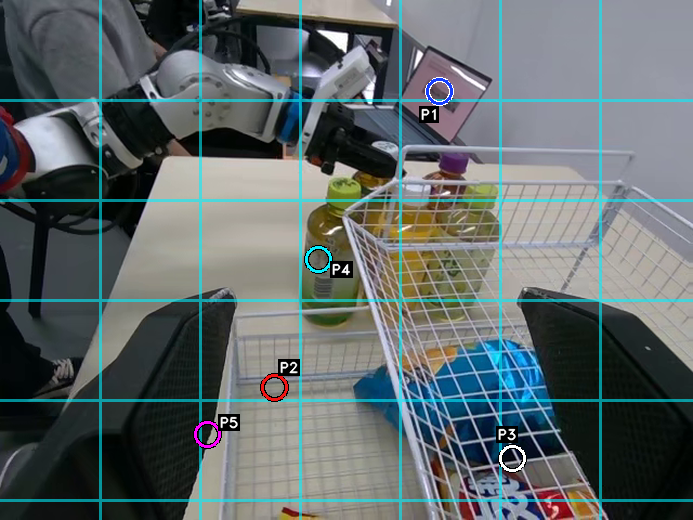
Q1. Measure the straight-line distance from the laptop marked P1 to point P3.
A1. 1020 mm

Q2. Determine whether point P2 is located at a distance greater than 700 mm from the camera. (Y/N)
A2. N

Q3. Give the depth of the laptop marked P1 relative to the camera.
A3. 1104 mm

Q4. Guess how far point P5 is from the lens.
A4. 82 mm

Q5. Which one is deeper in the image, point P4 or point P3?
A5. point P4

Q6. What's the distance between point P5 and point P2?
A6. 299 mm

